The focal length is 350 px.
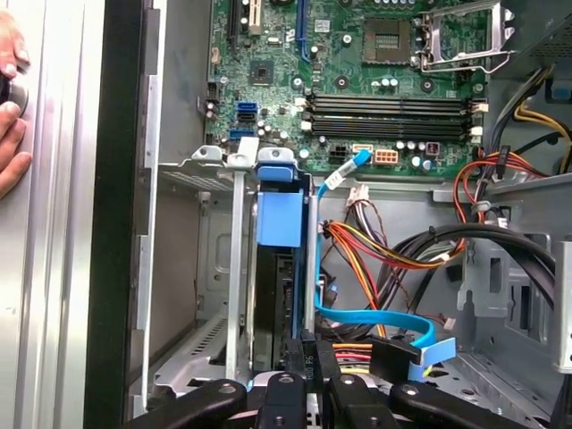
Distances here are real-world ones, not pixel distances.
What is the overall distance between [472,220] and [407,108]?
11.1 cm

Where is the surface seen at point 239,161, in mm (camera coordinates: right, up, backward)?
(-24, 29, -178)

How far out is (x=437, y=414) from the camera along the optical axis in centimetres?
9.3

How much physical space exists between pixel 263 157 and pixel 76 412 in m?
0.346

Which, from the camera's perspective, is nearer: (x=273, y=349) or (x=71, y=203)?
(x=273, y=349)

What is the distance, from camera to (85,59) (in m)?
0.350

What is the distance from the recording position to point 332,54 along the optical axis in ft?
1.043

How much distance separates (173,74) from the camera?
0.829 feet

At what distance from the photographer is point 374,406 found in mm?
90

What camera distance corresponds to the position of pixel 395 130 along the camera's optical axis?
0.307 meters

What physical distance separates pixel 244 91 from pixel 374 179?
0.142 meters

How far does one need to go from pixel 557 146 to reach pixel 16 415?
577 millimetres

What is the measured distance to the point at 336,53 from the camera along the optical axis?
12.50 inches

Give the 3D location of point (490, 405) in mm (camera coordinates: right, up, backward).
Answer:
(123, -112, -210)

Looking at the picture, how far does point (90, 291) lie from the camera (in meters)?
0.163

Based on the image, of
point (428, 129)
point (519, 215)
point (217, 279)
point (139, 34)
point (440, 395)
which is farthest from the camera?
point (217, 279)

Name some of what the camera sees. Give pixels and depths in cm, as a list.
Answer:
- disk (278, 269): 18.0 cm

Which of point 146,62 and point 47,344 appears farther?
point 47,344
